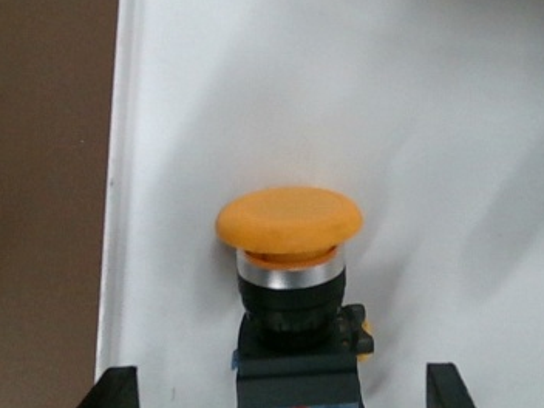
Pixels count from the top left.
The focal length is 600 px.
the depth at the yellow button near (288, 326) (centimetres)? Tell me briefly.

Maybe 15.4 centimeters.

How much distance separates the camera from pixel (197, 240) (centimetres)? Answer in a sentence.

Its depth is about 18.0 centimeters.

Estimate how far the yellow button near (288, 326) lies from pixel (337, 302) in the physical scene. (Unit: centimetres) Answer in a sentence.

It comes to 1.5 centimeters.

